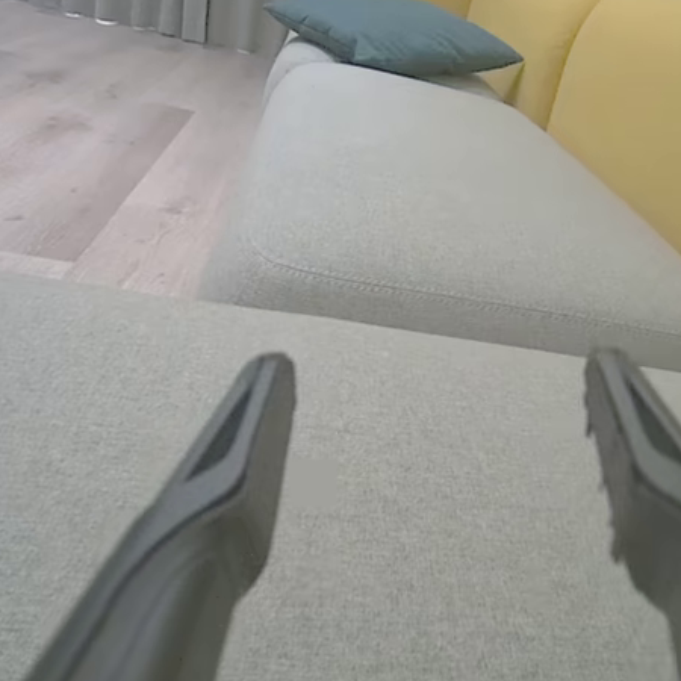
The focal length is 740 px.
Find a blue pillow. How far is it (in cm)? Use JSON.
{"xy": [383, 32], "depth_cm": 167.3}
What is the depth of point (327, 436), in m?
0.357
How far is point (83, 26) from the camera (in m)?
3.273
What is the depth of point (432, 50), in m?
1.712
